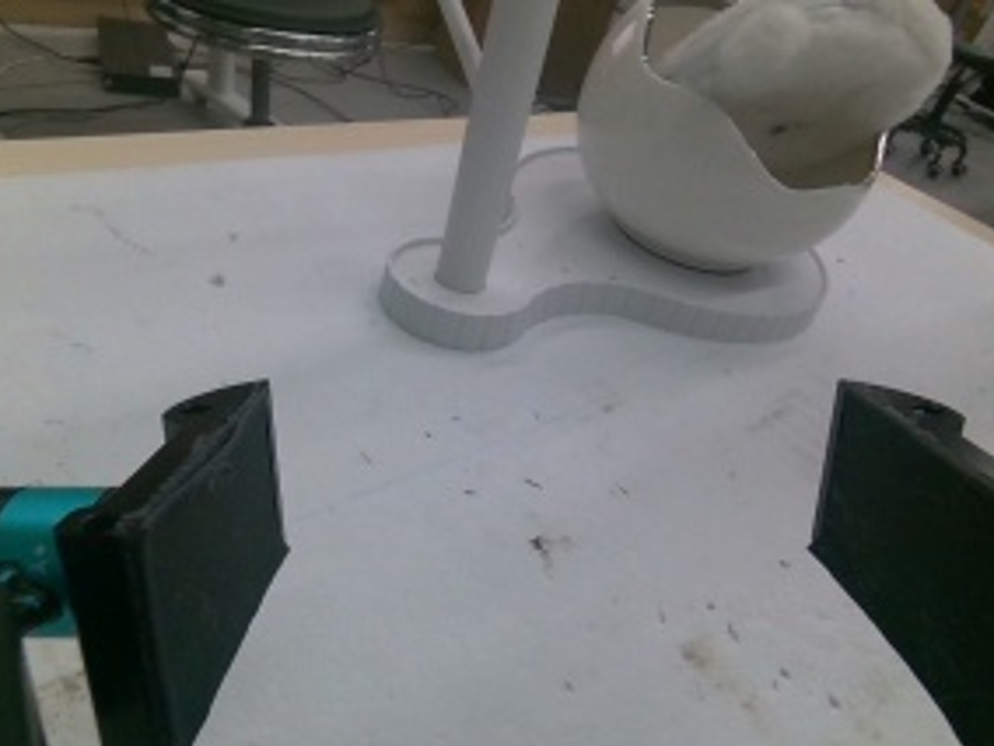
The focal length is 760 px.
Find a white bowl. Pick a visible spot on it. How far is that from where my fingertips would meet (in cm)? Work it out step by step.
Where the fingertips would meet: pixel (548, 470), depth ≈ 11.4 cm
White bowl: pixel (687, 187), depth ≈ 30.9 cm
Ahead = object depth − fingertip depth = 30.9 − 11.4 = 19.5 cm
Right of the fingertips ≈ 7.3 cm
Down from the fingertips ≈ -10.2 cm
Distance = √(ahead² + right² + down²) = √(19.5² + 7.3² + (-10.2)²) = 23.2 cm
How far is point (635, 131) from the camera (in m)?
0.308
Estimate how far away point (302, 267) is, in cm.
30.1
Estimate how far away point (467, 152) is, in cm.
26.3
